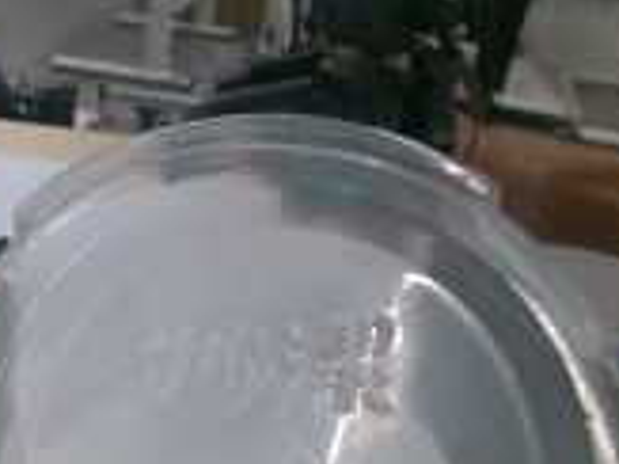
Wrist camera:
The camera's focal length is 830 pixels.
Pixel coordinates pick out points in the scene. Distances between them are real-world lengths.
For the log: distance between point [476, 378] and point [598, 389]? Roughly 10 mm
Depth of point [476, 378] from the viewer? Roughly 78 mm
Which sits in front relative to the camera, point [74, 290] or point [389, 20]? Point [74, 290]
